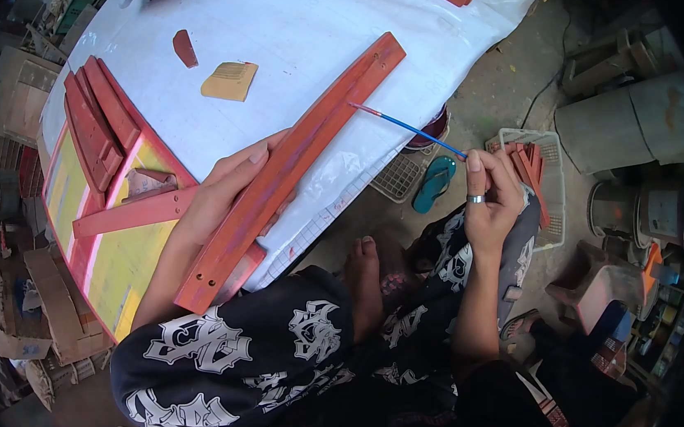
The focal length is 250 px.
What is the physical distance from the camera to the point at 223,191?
0.659 feet

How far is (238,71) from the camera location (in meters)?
0.27

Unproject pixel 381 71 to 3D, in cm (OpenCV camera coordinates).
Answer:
(4.4, -15.6, 24.3)

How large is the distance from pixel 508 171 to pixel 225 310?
340 mm

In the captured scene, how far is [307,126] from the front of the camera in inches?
8.83

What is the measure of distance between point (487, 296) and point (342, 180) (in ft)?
0.79

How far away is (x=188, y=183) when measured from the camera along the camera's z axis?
0.27 meters

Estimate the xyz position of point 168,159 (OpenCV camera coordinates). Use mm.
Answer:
(-230, -74, 274)

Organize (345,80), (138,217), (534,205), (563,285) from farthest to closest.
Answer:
(563,285)
(534,205)
(138,217)
(345,80)

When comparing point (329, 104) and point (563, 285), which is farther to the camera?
point (563, 285)

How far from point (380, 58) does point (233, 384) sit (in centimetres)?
36.9

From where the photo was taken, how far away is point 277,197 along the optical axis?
0.759 feet

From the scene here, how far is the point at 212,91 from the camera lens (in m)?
0.27

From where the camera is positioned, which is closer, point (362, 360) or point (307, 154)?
point (307, 154)

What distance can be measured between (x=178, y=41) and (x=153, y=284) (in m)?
0.36

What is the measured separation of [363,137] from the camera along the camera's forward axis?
27.1cm

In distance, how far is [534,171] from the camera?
2.724ft

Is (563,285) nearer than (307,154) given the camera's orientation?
No

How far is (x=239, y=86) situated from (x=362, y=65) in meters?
0.15

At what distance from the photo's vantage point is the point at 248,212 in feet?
0.72

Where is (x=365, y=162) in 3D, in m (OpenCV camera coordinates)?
(0.025, -0.056, 0.274)

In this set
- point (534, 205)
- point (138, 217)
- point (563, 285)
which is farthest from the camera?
point (563, 285)

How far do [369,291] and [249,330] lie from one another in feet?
0.88
